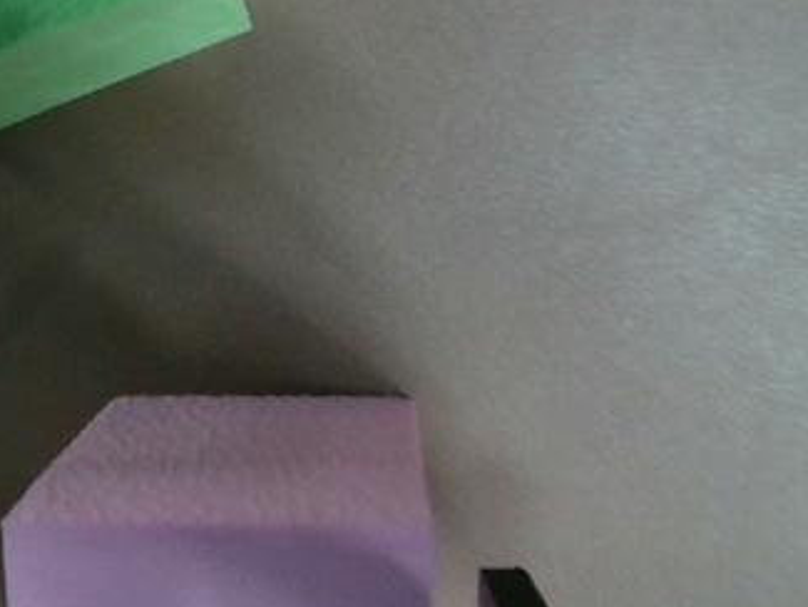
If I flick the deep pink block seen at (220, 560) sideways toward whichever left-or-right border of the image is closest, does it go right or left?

left

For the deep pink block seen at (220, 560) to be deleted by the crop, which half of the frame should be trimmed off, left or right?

left

